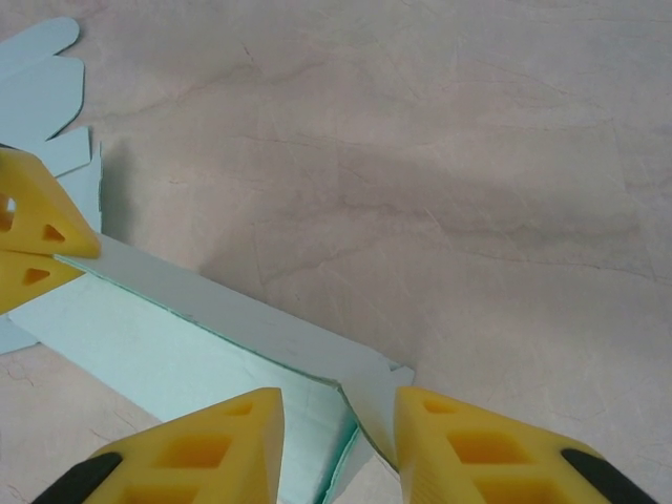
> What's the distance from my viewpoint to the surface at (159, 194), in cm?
30.7 cm
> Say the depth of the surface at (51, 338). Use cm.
15.6 cm
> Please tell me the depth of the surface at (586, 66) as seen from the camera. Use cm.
22.5 cm
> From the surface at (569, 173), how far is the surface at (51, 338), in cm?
25.0 cm
